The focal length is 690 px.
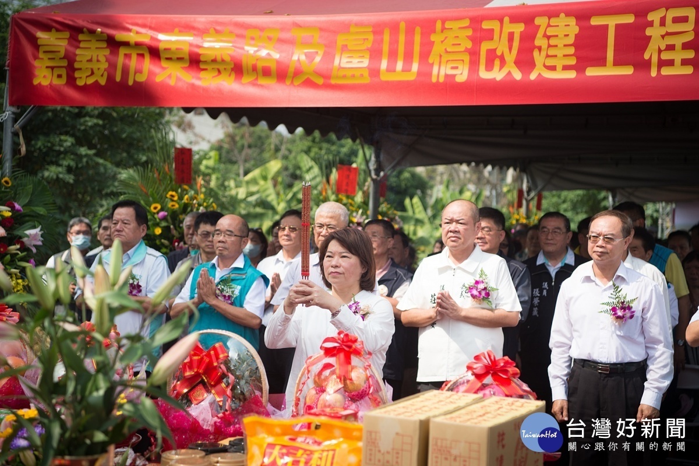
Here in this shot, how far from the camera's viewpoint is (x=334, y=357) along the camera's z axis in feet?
7.79

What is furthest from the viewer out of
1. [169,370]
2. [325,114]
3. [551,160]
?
[551,160]

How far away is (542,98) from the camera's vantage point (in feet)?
11.8

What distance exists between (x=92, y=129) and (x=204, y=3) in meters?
6.72

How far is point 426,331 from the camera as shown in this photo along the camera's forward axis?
361 cm

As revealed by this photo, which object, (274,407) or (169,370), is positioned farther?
(274,407)

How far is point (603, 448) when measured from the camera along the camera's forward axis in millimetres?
3494

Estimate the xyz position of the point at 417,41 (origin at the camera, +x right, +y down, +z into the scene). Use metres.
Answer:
(0.37, -1.04, 3.76)

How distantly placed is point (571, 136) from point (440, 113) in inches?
54.5

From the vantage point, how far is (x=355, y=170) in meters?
7.59

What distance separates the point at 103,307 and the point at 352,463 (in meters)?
0.81

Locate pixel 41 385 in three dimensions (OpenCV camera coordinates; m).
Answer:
(-0.74, 0.37, 1.67)

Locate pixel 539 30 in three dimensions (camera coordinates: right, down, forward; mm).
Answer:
(983, -1048, 3580)

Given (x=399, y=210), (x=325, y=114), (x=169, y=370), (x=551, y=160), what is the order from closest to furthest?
(x=169, y=370) → (x=325, y=114) → (x=551, y=160) → (x=399, y=210)

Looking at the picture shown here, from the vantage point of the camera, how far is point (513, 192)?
62.1ft

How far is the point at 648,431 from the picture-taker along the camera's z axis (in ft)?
11.0

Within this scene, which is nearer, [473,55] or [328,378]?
[328,378]

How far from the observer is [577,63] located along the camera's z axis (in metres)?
3.54

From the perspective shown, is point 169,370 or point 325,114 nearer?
point 169,370

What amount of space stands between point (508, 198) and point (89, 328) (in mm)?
19389

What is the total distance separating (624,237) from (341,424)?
2089 mm

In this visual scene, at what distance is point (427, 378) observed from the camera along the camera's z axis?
11.7ft

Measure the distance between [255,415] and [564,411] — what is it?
6.48 feet
